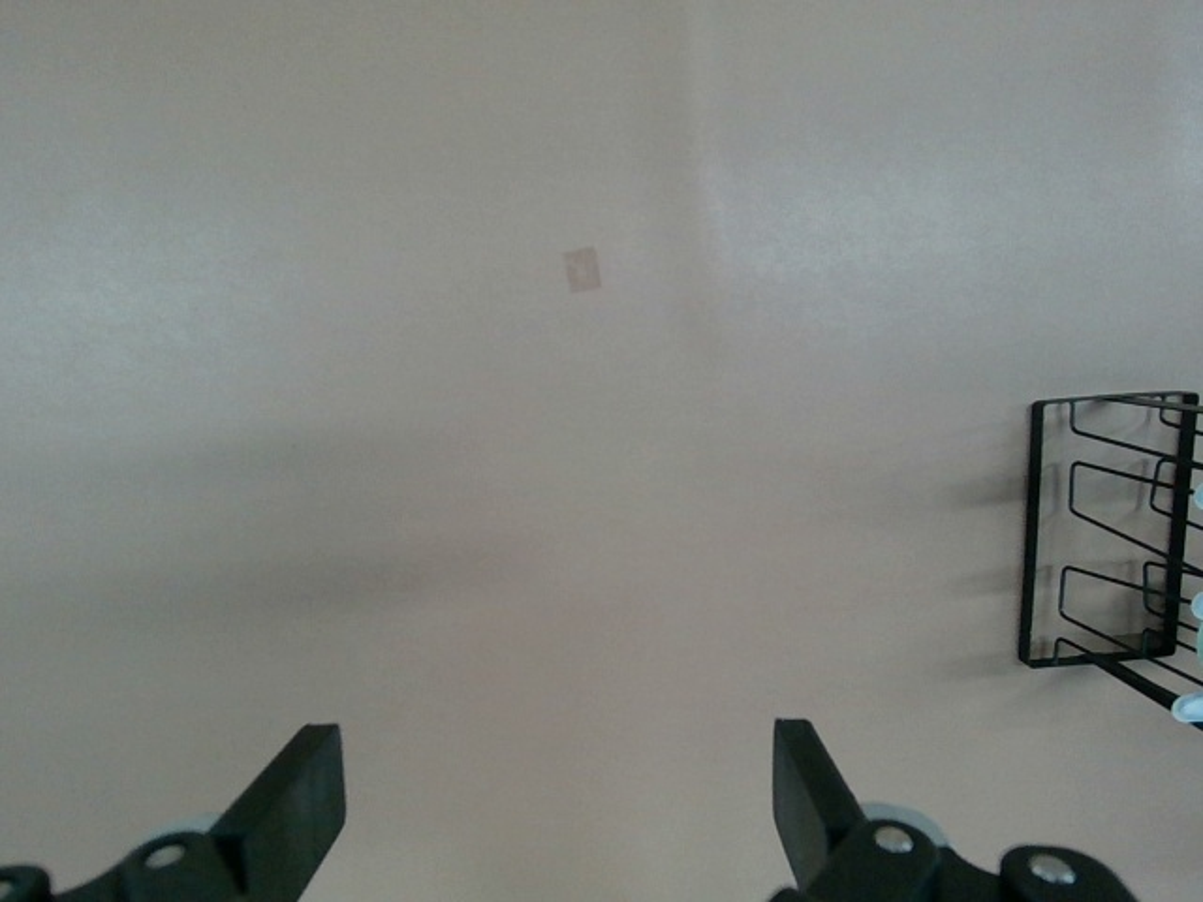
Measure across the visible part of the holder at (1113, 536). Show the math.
True span ≈ 23.4 cm
Edges: (1109, 393), (1109, 673)
Apparent span = 673 - 393 = 280 px
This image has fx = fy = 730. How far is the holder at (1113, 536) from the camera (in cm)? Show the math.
Distance from the camera = focal length · true span / apparent span = 730 · 23.4 / 280 = 61.0 cm
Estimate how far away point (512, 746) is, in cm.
60.0
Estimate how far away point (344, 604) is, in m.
0.569
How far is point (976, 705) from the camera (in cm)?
62.1
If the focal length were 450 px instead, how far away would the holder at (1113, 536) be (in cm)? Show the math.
Distance from the camera = focal length · true span / apparent span = 450 · 23.4 / 280 = 37.6 cm
